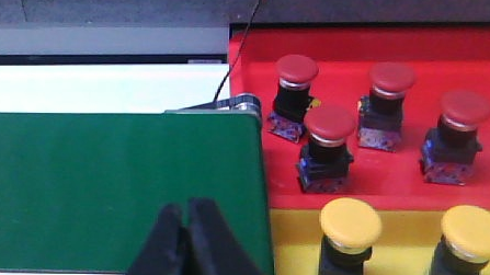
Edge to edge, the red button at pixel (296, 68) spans thirty-four millimetres.
